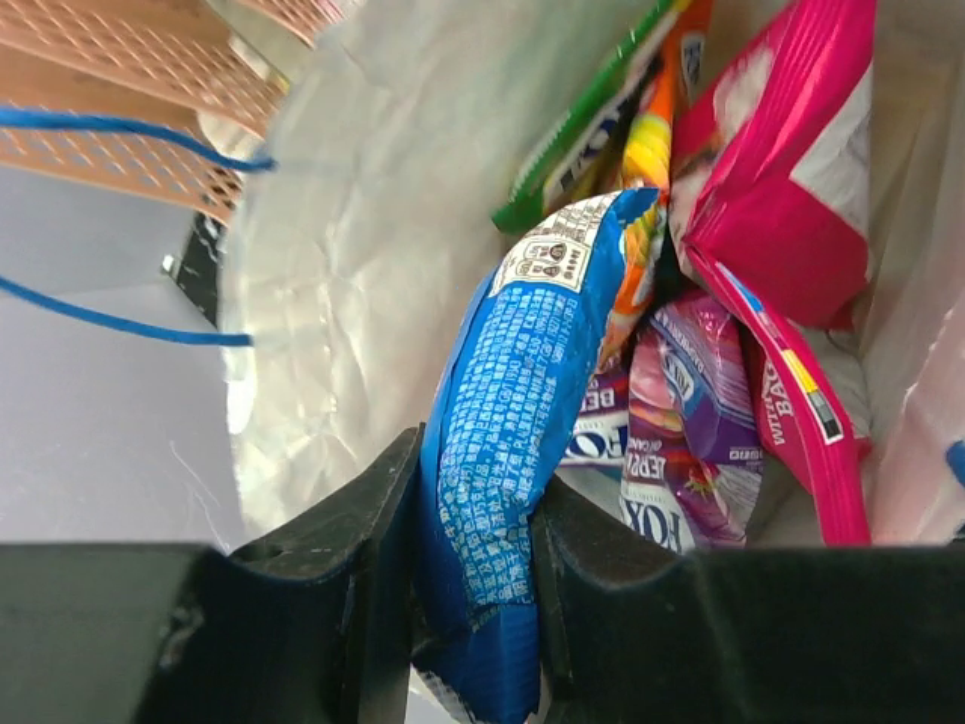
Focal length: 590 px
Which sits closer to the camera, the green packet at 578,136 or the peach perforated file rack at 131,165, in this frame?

the green packet

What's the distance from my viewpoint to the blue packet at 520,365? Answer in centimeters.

10.9 centimeters

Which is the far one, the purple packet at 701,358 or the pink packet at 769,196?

the purple packet

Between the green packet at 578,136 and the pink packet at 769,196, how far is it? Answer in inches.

4.3 inches

